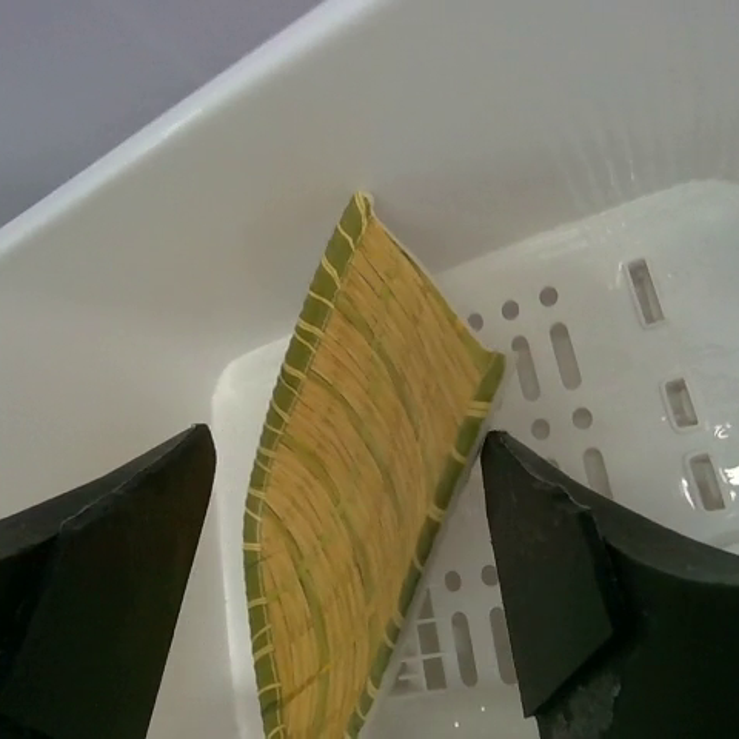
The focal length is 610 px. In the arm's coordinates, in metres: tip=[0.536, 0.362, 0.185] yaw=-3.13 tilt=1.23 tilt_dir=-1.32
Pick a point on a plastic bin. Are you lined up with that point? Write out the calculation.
Plastic bin: pixel (625, 177)
Spot straight below the gripper: (531, 489)
Error right in the picture ≈ 0.056 m
Error up in the picture ≈ 0.122 m
Picture right, in the arm's axes = (cos(yaw), sin(yaw)) = (cos(-3.13), sin(-3.13)) = (-1.000, -0.012)
Picture up, in the arm's axes = (-sin(yaw), cos(yaw)) = (0.012, -1.000)
Move = error right · picture right + error up · picture up = 0.056 · (-1.000, -0.012) + 0.122 · (0.012, -1.000) = (-0.055, -0.123) m
New position = tip + move = (0.536, 0.362) + (-0.055, -0.123) = (0.481, 0.239) m
Distance to move = √((-0.055)² + (-0.123)²) = 0.135 m
Lined up (within 0.02 m)? 0.135 ≥ 0.02, so no
